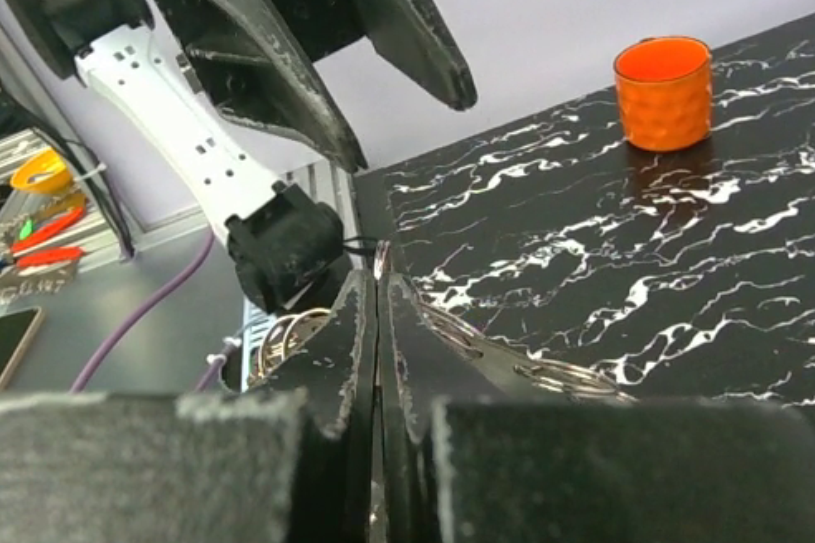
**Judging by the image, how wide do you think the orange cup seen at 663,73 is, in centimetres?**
Approximately 8.3 centimetres.

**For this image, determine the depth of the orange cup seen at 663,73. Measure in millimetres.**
Around 649 millimetres.

